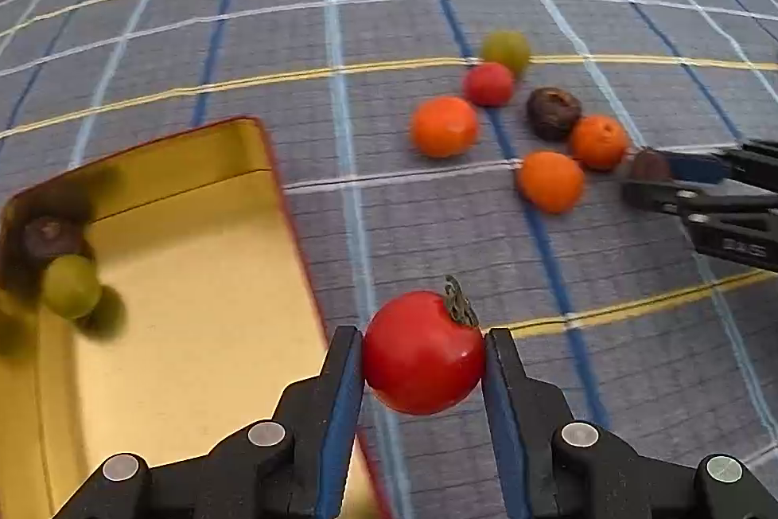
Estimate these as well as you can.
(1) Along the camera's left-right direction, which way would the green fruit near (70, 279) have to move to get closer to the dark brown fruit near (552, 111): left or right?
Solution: right
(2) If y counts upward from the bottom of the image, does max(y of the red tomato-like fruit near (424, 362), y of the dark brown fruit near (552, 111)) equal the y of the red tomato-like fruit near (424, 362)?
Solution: no
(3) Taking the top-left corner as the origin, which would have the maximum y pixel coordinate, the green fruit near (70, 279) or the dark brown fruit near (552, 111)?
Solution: the green fruit
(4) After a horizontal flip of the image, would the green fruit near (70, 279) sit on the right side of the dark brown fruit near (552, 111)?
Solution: yes
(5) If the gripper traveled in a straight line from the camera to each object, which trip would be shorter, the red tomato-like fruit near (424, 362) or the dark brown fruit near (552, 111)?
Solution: the red tomato-like fruit
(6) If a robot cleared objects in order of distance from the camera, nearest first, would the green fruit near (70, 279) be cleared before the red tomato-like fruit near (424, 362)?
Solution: no
